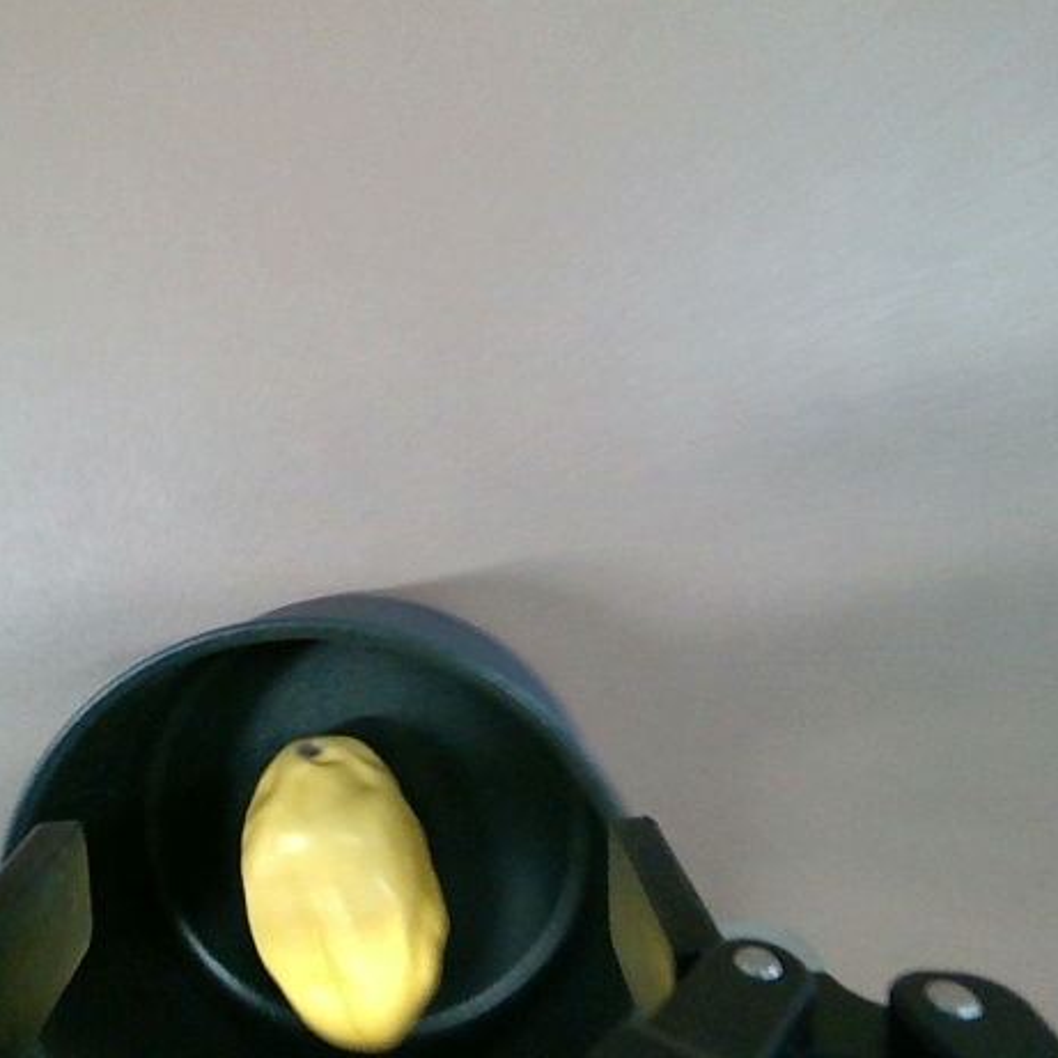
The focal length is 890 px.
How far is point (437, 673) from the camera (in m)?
0.298
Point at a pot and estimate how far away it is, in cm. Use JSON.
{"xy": [313, 657], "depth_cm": 30.4}
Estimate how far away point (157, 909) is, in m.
0.302
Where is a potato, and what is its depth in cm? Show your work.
Pixel: (340, 893)
Opposite edges: (250, 922), (435, 868)
Apparent size = √((435 - 250)² + (922 - 868)²) = 193 px
True size ≈ 5.6 cm
Distance = focal length × true size / apparent size = 890 × 5.6 / 193 = 25.8 cm
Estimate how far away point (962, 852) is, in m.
0.284
